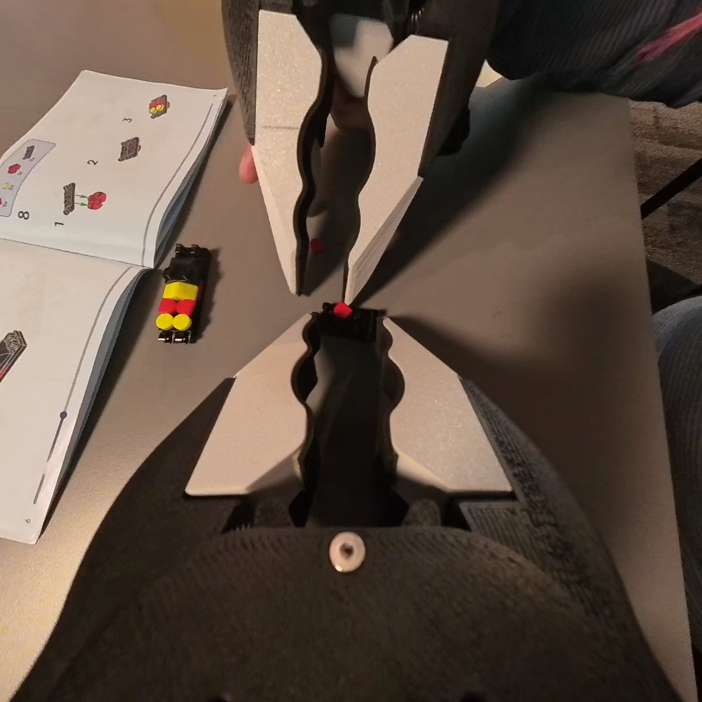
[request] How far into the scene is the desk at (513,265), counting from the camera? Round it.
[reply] Approximately 17 cm.
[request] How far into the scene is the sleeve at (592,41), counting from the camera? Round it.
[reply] Approximately 17 cm.
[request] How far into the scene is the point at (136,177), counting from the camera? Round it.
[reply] Approximately 17 cm.
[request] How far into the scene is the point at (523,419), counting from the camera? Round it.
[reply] Approximately 14 cm.
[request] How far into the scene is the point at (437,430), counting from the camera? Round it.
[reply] Approximately 8 cm.
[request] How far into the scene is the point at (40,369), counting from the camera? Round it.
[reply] Approximately 14 cm.
